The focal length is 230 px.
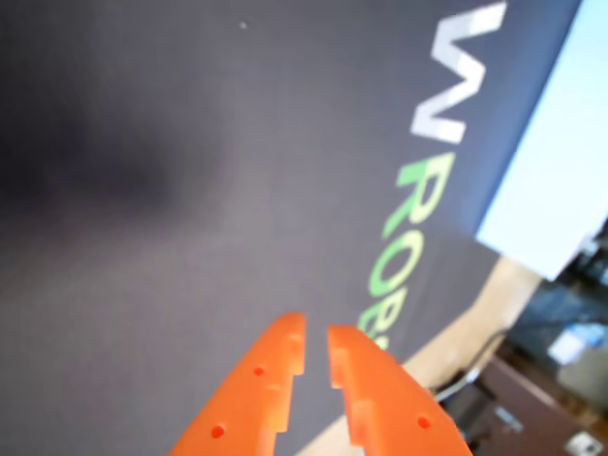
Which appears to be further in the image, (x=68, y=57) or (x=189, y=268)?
(x=189, y=268)

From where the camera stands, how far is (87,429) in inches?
5.61

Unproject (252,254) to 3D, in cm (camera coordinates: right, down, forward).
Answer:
(-2.9, 1.7, 15.0)

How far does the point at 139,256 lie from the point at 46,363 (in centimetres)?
7.1

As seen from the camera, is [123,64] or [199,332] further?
[199,332]

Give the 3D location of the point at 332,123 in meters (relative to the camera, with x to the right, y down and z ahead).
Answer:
(0.021, -0.063, 0.141)

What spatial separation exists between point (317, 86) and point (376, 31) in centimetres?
4.8

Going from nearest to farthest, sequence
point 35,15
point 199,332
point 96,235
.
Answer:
1. point 35,15
2. point 96,235
3. point 199,332

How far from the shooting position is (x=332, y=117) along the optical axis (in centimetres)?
14.0

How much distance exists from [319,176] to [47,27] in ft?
0.423

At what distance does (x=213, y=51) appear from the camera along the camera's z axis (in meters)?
0.095

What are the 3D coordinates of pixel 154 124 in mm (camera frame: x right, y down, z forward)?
(-60, -43, 97)

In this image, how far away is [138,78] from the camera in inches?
3.48

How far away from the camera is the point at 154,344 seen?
0.142 m

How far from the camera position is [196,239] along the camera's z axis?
0.419 feet

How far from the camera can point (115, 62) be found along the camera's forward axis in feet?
0.273

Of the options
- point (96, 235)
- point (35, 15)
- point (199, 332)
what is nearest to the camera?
point (35, 15)

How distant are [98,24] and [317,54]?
91mm

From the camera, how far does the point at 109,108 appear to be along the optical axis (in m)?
0.088

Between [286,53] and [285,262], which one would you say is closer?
[286,53]

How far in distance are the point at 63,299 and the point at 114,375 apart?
0.062 m

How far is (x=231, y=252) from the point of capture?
142mm

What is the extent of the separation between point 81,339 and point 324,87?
185 mm
